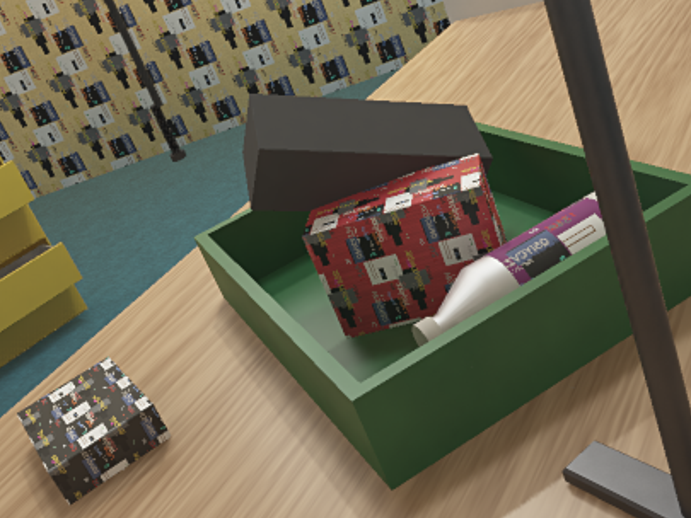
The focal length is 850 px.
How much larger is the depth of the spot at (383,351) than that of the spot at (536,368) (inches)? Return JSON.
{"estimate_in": 4.7}

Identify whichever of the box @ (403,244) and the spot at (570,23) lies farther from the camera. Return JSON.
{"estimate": "box @ (403,244)"}

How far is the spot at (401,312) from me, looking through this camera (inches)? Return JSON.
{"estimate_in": 28.0}

